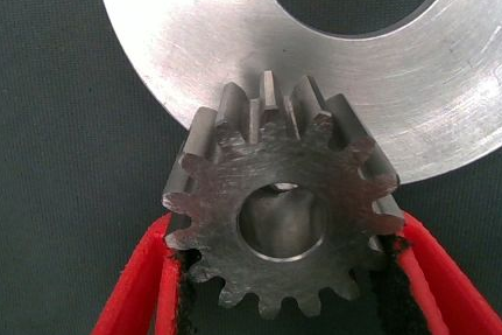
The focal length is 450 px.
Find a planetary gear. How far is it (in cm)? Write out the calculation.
Position in the image: (291, 158)
Edges: (199, 254), (370, 136)
Size in the image = √((370 − 199)² + (254 − 136)²) = 208 px
True size ≈ 3.6 cm
Distance = focal length × true size / size in the image = 450 × 3.6 / 208 = 7.8 cm
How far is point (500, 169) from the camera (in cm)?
13.0
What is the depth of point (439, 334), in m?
0.064
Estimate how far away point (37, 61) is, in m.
0.131
